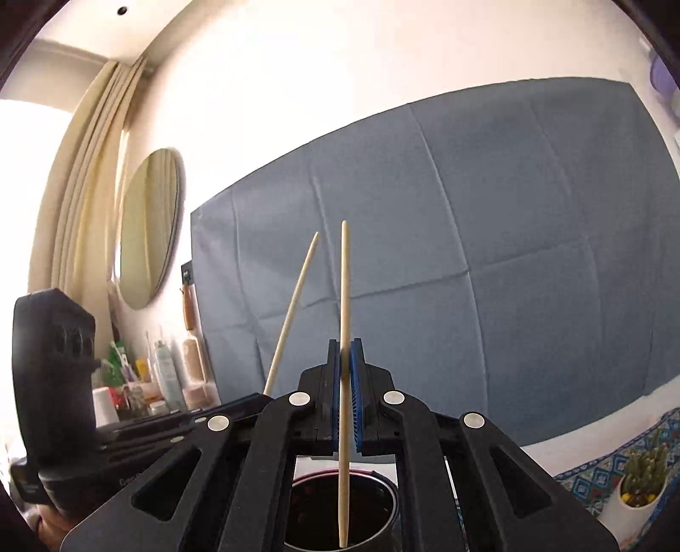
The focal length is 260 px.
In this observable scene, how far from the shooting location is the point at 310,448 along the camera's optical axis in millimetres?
67

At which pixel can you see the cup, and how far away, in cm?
(382, 505), 15.6 cm

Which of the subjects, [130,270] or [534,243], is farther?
[130,270]

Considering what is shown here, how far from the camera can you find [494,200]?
0.319 m

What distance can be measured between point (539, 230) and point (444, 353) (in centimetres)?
22.9

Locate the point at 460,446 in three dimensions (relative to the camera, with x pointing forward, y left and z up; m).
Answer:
(0.062, -0.037, -0.050)

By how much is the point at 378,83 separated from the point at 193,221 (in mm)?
545

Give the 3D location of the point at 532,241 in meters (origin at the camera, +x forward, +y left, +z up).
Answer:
(0.294, -0.273, 0.058)

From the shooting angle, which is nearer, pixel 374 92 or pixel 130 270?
pixel 374 92

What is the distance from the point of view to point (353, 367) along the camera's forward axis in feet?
0.338

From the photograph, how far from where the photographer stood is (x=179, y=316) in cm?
61.7

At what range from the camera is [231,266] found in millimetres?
524

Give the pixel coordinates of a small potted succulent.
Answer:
(641, 480)

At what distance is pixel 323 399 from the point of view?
0.274ft

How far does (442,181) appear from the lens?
0.351 metres

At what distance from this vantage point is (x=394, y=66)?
37.1cm

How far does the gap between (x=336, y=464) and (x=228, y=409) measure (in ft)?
1.326

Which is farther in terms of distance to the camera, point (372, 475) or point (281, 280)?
point (281, 280)

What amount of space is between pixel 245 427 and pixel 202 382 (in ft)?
1.991
